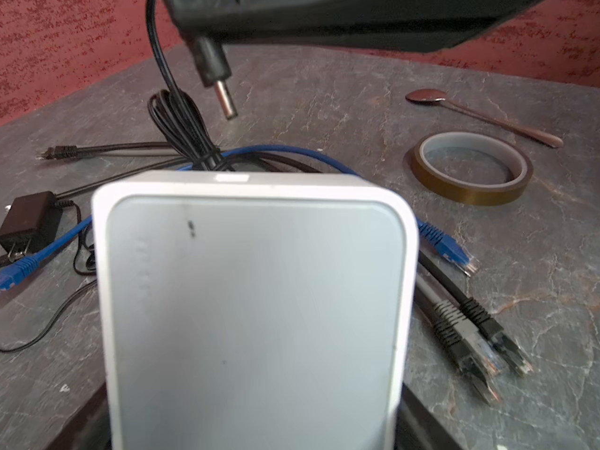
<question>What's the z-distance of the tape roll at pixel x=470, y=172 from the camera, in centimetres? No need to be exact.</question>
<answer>33</answer>
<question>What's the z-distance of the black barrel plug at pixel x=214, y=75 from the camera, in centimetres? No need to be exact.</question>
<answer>8</answer>
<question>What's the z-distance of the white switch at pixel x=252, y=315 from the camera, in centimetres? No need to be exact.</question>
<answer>7</answer>
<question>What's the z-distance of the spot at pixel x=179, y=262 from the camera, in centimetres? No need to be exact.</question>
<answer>6</answer>
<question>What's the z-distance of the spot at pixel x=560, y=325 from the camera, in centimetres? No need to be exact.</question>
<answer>23</answer>
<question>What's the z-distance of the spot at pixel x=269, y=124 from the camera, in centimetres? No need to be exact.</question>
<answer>39</answer>
